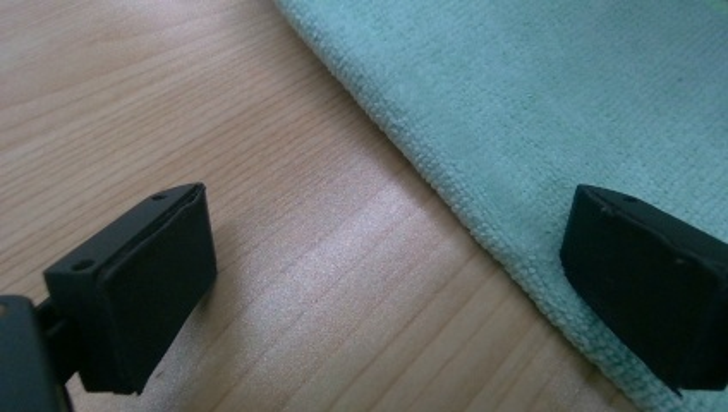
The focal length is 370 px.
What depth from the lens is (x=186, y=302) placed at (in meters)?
0.075

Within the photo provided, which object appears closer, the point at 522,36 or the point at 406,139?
the point at 406,139

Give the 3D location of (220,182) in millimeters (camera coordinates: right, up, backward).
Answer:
(-41, 7, -107)

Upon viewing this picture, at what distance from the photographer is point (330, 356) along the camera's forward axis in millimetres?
89

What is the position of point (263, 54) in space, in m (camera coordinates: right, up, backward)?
(-0.034, 0.052, -0.127)

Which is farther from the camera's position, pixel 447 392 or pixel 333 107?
pixel 333 107

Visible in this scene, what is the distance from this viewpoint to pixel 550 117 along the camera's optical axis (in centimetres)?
10.8

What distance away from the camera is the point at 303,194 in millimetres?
106

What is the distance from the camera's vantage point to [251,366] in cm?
8.8

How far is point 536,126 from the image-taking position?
0.347 ft

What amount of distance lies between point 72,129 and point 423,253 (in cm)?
11.1

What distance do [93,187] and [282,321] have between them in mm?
67

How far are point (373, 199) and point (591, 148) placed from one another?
6.3 cm

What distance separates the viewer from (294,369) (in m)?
0.088

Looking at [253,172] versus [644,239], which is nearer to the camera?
[644,239]

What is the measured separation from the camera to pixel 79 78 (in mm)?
121

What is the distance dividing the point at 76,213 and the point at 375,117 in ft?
0.285

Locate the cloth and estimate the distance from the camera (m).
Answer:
(534, 103), 0.109 m
